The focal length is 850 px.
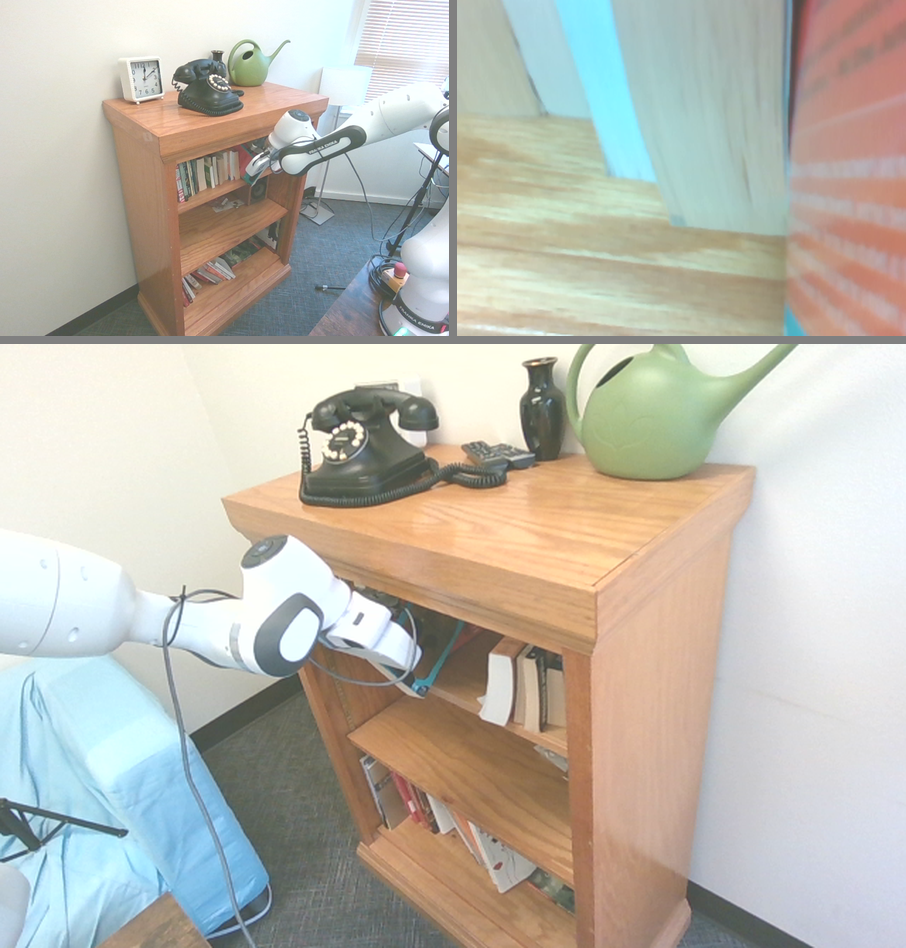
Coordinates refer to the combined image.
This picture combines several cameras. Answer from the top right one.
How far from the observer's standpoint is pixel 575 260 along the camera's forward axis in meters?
0.185

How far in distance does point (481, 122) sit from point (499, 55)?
0.090 ft

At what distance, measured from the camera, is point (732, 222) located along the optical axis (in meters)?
0.187

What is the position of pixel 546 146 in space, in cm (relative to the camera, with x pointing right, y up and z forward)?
(-3.2, 0.5, 19.8)

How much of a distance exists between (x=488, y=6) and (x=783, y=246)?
0.267 ft

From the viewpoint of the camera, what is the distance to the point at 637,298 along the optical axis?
7.16 inches

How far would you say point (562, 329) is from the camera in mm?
178

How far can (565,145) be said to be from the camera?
0.198 meters

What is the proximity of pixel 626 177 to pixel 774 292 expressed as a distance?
0.042 m

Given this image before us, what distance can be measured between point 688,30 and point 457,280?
0.079 metres

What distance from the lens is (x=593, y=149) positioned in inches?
7.78

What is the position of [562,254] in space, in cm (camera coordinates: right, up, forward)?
(-2.6, -1.9, 18.6)

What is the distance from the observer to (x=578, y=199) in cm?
19.2

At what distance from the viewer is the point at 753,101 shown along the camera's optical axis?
15.4cm
